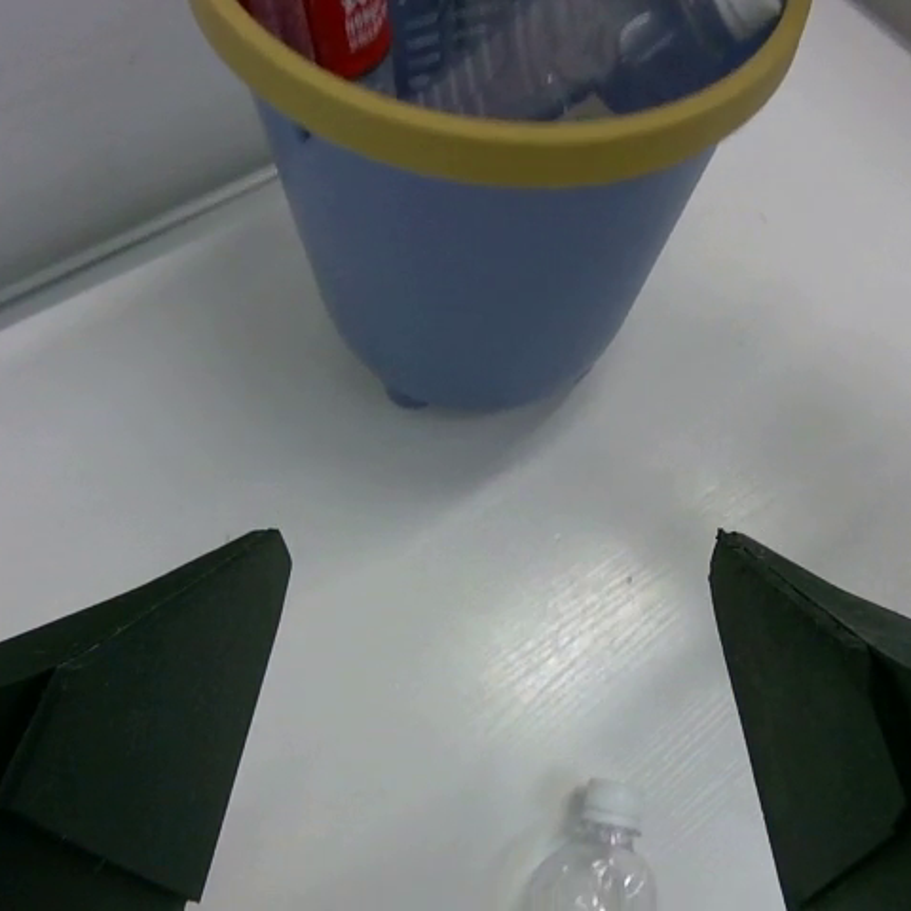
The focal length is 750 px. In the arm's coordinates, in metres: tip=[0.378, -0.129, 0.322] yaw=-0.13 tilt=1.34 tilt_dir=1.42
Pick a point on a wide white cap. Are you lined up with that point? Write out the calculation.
Wide white cap: pixel (613, 801)
Where the gripper would land, going straight down: (475, 733)
Offset right in the picture ≈ 0.078 m
Offset up in the picture ≈ -0.036 m
Picture right, in the arm's axes = (cos(yaw), sin(yaw)) = (cos(-0.13), sin(-0.13)) = (0.992, -0.130)
Picture up, in the arm's axes = (-sin(yaw), cos(yaw)) = (0.130, 0.992)
Move = offset right · picture right + offset up · picture up = 0.078 · (0.992, -0.130) + (-0.036) · (0.130, 0.992) = (0.073, -0.046) m
Goal = tip + move = (0.378, -0.129) + (0.073, -0.046) = (0.451, -0.175) m
Length of the move = √(0.073² + (-0.046)²) = 0.086 m
Lined up (within 0.02 m)? 0.086 ≥ 0.02, so no
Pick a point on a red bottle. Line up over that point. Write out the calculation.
Red bottle: pixel (352, 29)
Where the gripper would land, going straight down: (475, 733)
Offset right in the picture ≈ -0.059 m
Offset up in the picture ≈ 0.248 m
Picture right, in the arm's axes = (cos(yaw), sin(yaw)) = (cos(-0.13), sin(-0.13)) = (0.992, -0.130)
Picture up, in the arm's axes = (-sin(yaw), cos(yaw)) = (0.130, 0.992)
Move = offset right · picture right + offset up · picture up = -0.059 · (0.992, -0.130) + 0.248 · (0.130, 0.992) = (-0.026, 0.254) m
Goal = tip + move = (0.378, -0.129) + (-0.026, 0.254) = (0.352, 0.125) m
Length of the move = √((-0.026)² + 0.254²) = 0.255 m
Lined up to begin with (within 0.02 m)? 0.255 ≥ 0.02, so no
